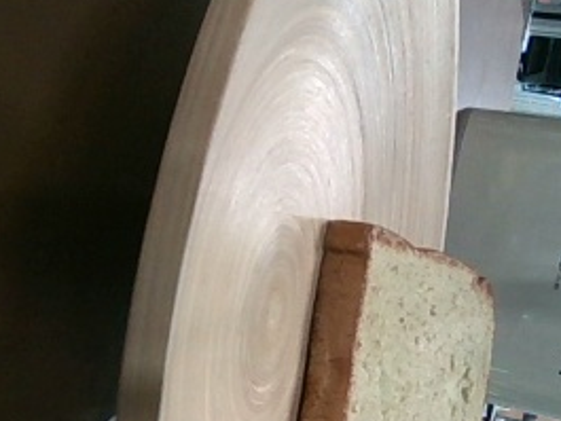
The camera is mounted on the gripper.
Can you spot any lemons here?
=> No, no lemons in view.
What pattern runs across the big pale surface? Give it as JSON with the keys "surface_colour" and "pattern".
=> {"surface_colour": "beige", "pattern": "concentric oval rings like wood grain"}
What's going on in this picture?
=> A piece of bread with a brown crust sits on a pale, curved-edged surface, with a plain grey object beside it and a dark area on the other side.
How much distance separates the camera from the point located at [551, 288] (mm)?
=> ~682mm
